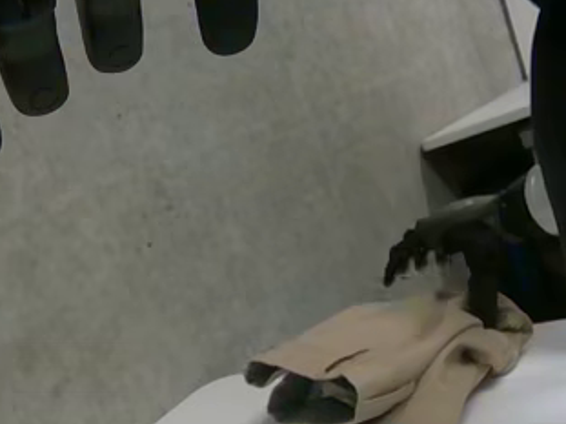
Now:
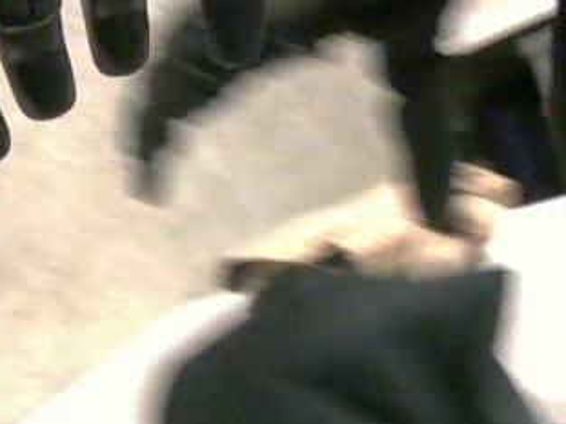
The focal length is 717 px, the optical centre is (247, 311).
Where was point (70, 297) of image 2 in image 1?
[98, 375]
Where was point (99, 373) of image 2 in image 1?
out of view
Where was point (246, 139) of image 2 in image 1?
[263, 218]
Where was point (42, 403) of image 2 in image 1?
out of view
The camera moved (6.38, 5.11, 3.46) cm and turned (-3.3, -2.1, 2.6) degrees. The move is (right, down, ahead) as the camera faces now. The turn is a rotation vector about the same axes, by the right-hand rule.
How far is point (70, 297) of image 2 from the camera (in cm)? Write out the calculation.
In image 1: (98, 375)
Lens distortion: small
Corrected for the turn = (98, 375) rotated by (3.3, 2.1, -2.6) degrees = (128, 339)
Shift in x = 128 - 70 = 58 px
Pixels from centre = 128 - 247 = -119 px
Depth = (focal length * move right - pixels from centre * move ahead) / shift = (717 * 6.38 - (-119) * 3.46) / 58 = (4574.46 - (-411.74)) / 58 = 4986.2 / 58 = 86.0 cm
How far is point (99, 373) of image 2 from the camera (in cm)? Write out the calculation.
In image 1: out of view, so can't triangulate
Depth: about 83.7 cm
